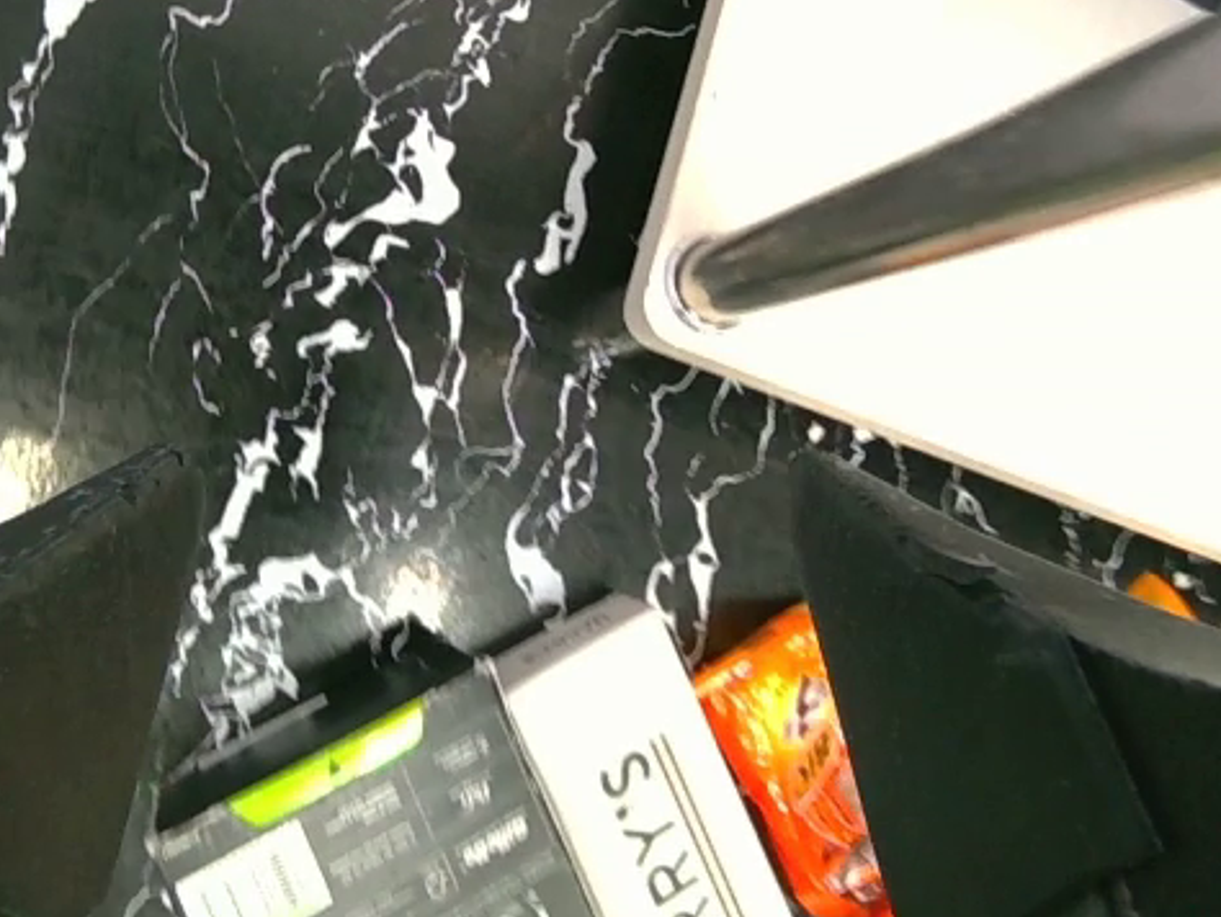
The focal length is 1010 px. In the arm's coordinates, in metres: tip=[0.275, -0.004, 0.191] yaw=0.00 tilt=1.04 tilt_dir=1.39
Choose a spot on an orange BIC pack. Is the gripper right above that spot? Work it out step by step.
Orange BIC pack: at (763, 699)
Where the gripper would land: (337, 477)
Gap right in the picture ≈ 0.139 m
Gap up in the picture ≈ -0.072 m
Picture right, in the arm's axes = (cos(yaw), sin(yaw)) = (cos(0.00), sin(0.00)) = (1.000, 0.000)
Picture up, in the arm's axes = (-sin(yaw), cos(yaw)) = (0.000, 1.000)
Move = gap right * picture right + gap up * picture up = 0.139 * (1.000, 0.000) + (-0.072) * (0.000, 1.000) = (0.139, -0.072) m
New position = tip + move = (0.275, -0.004) + (0.139, -0.072) = (0.414, -0.076) m
Distance to move = sqrt(0.139^2 + (-0.072)^2) = 0.157 m
Lined up (within 0.02 m)? 0.157 >= 0.02, so no
